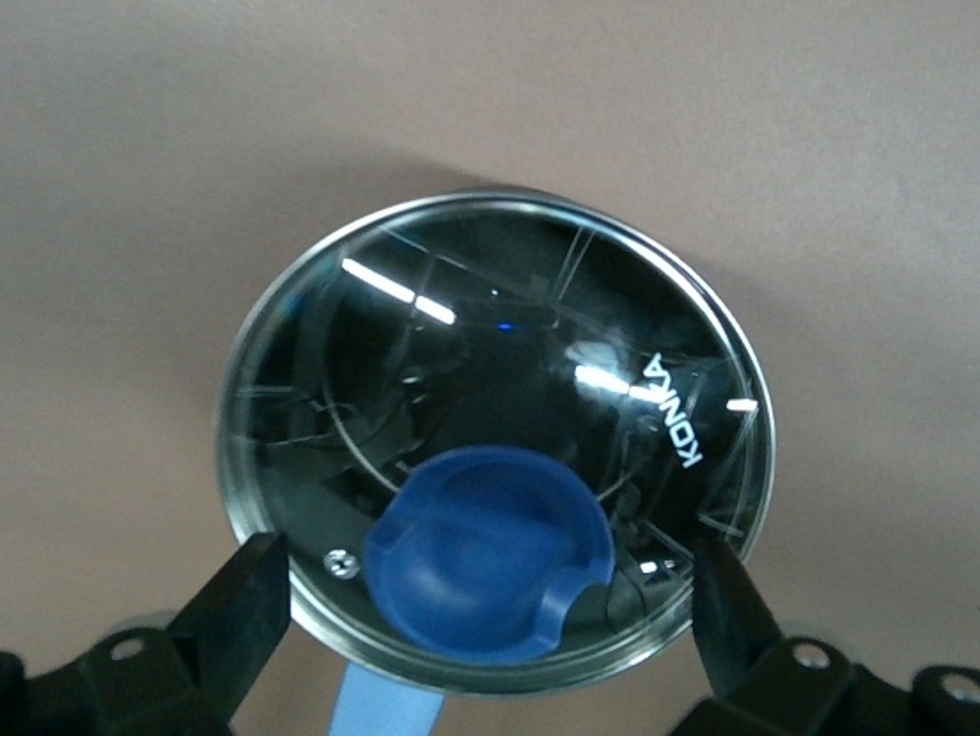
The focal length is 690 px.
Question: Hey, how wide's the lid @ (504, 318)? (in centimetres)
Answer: 17.5 cm

